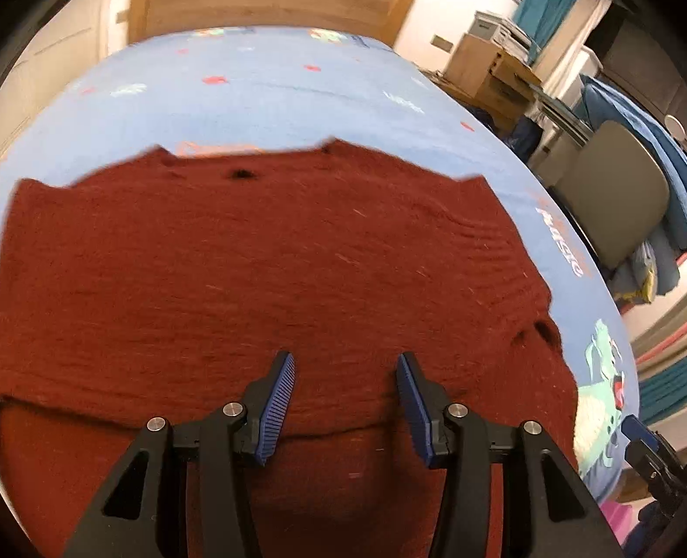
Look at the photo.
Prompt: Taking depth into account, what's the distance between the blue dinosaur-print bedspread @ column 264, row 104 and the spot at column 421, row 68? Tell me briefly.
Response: Around 157.5 cm.

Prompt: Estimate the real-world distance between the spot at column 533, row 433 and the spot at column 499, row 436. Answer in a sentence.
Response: I get 1.2 cm.

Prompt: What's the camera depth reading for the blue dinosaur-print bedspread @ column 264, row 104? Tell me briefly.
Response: Maybe 39.3 cm.

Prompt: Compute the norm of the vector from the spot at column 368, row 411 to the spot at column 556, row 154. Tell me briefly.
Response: Somewhere around 184.7 cm.

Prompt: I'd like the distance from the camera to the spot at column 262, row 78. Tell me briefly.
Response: Somewhere near 46.4 cm.

